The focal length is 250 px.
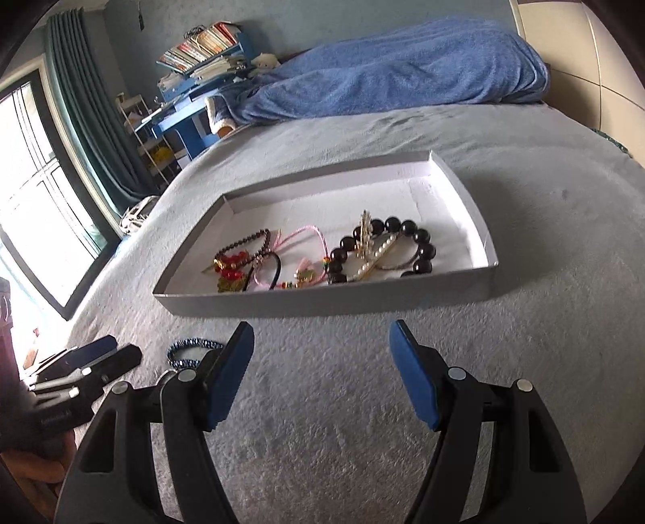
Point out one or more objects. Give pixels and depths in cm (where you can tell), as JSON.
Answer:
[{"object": "blue beaded bracelet", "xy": [194, 344]}, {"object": "shallow white box", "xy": [323, 300], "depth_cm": 16.4}, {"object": "black bead bracelet", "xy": [419, 238]}, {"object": "pink cord", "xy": [306, 234]}, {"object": "blue blanket", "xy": [403, 69], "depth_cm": 63.5}]

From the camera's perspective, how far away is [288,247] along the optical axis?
0.829ft

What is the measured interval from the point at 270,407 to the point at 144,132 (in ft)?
7.598

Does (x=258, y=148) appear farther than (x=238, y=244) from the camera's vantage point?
Yes

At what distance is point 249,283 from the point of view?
0.752ft

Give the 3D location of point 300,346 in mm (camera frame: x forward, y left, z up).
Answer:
(167, 14, -58)

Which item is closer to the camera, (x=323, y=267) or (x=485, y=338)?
(x=485, y=338)

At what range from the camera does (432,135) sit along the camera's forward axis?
392 mm

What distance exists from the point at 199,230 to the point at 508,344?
1.096 ft

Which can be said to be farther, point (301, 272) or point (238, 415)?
point (301, 272)

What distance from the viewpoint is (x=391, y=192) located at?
268 mm

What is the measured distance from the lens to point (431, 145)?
361mm

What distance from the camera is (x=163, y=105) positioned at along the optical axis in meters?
1.091

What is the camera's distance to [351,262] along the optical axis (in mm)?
208

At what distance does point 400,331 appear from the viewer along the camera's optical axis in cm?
10.2

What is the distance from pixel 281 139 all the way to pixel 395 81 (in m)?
0.462

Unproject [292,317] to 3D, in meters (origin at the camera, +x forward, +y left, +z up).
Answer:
(0.187, 0.020, -0.040)

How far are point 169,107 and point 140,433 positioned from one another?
68.77 inches
